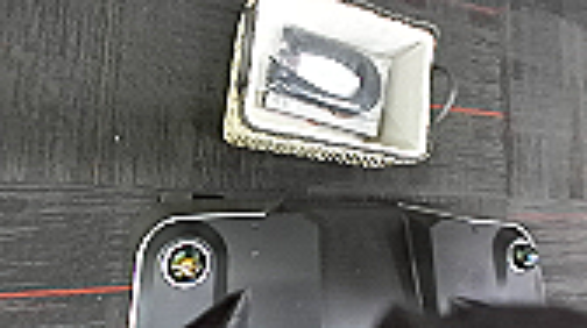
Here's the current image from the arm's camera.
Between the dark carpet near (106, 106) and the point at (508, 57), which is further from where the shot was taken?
the point at (508, 57)
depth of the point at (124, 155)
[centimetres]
59.7 cm
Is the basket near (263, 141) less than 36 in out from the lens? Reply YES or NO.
YES
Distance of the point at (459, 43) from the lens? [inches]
35.7 in
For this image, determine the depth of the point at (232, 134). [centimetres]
59.4 cm
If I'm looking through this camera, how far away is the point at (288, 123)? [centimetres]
69.6 cm
